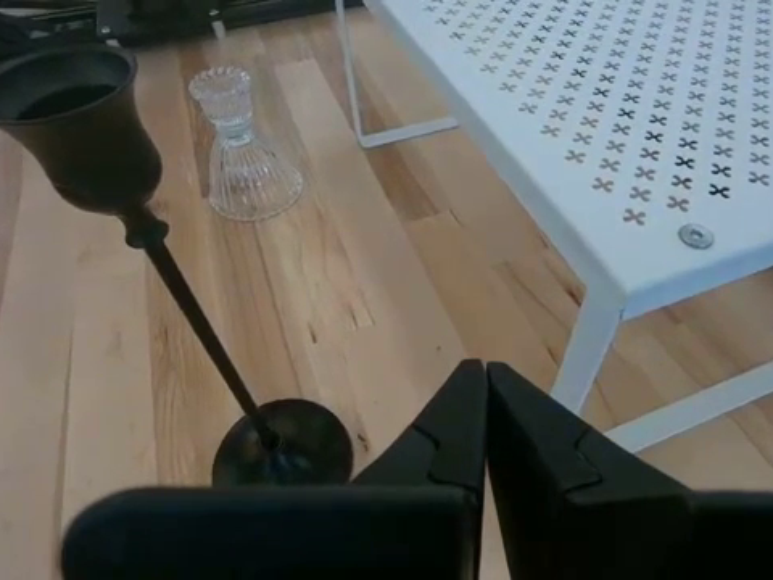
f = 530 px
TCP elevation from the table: 16.0cm
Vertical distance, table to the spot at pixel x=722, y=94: 15.2cm
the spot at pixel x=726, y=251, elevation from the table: 15.1cm
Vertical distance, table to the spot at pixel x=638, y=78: 15.1cm
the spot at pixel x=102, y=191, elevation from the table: 18.0cm
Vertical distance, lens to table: 25.5cm
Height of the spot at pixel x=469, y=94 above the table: 15.2cm
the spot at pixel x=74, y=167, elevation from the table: 18.8cm
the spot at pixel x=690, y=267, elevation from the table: 15.1cm
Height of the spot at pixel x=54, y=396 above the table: 0.0cm
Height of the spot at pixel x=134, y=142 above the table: 18.8cm
